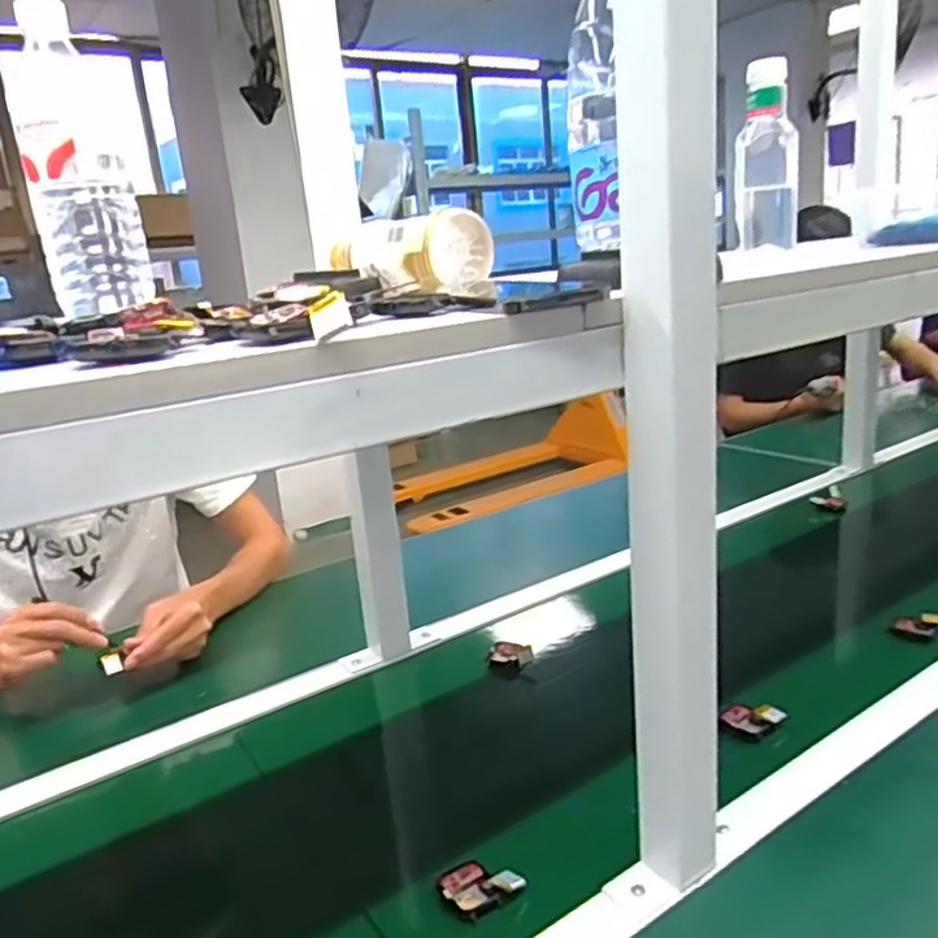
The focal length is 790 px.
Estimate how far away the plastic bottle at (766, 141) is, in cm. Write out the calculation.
Edges: (766, 57), (766, 245)
True size ≈ 21.1 cm
Size in the image = 245 - 57 = 188 px
Distance = focal length · true size / size in the image = 790 · 21.1 / 188 = 88.7 cm
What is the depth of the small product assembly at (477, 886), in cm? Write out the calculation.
Edges: (451, 910), (518, 873)
True size ≈ 5.7 cm
Size in the image = √((518 - 451)² + (910 - 873)²) = 77 px
Distance = focal length · true size / size in the image = 790 · 5.7 / 77 = 58.5 cm
